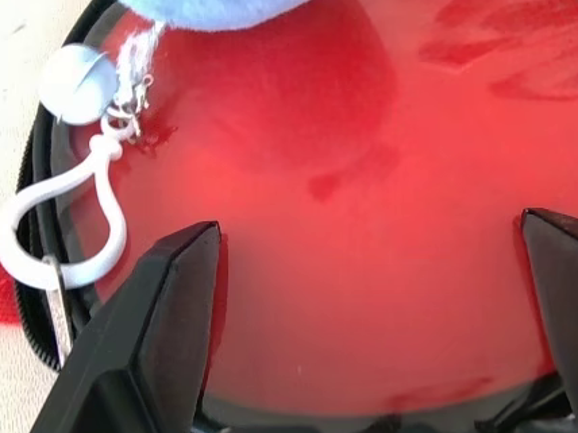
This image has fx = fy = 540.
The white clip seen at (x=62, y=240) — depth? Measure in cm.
14.6 centimetres
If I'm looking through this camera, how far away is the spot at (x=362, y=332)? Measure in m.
0.123 metres
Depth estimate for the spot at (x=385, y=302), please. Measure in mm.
125 millimetres
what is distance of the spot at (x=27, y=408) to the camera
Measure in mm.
148 millimetres
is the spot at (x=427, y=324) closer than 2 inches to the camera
no
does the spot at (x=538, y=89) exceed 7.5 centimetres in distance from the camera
yes
